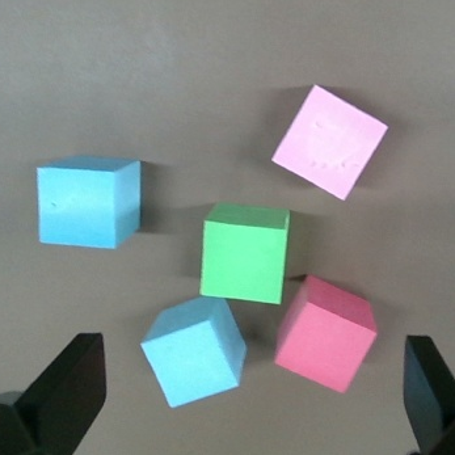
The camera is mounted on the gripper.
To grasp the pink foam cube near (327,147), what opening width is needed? approx. 2.3 inches
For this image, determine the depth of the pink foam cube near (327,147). approx. 14.5 inches
